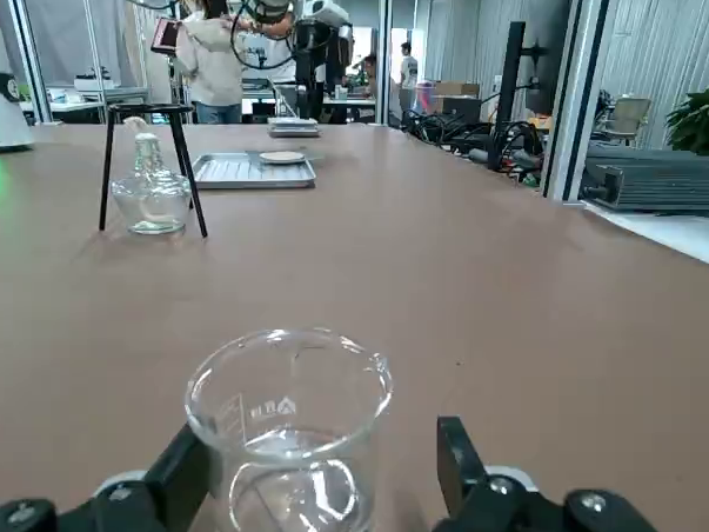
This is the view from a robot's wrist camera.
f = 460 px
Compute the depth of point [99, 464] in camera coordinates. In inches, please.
7.5 inches
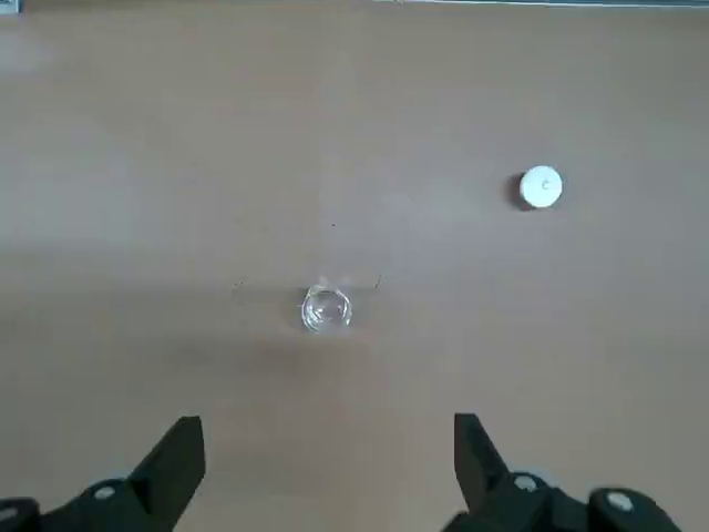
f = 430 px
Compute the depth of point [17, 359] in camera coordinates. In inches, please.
23.6 inches
